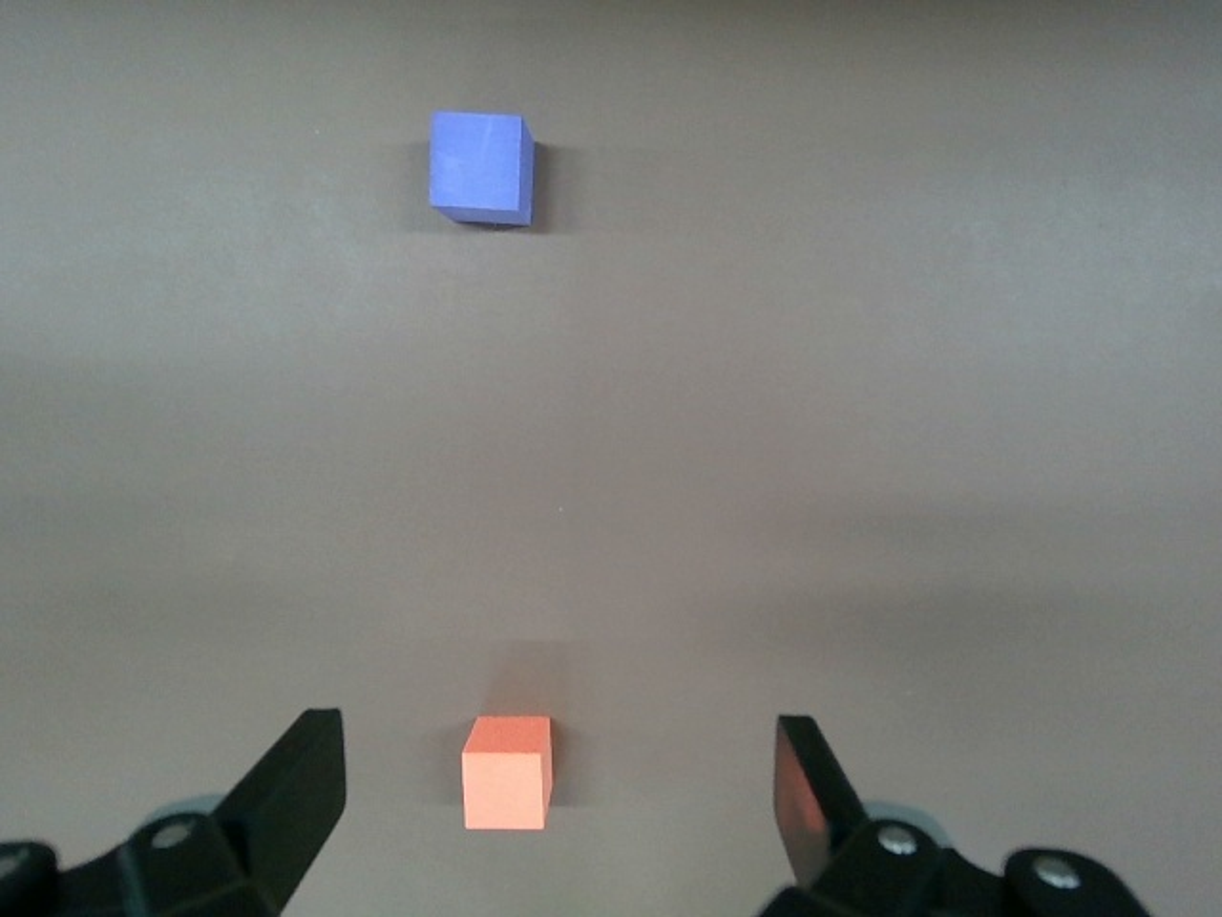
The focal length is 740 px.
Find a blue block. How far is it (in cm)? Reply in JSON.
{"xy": [482, 153], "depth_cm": 48.2}
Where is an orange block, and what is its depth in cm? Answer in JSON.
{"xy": [506, 753], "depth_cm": 55.7}
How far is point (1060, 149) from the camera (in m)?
0.531
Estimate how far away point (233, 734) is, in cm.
61.7
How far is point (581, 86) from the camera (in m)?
0.529
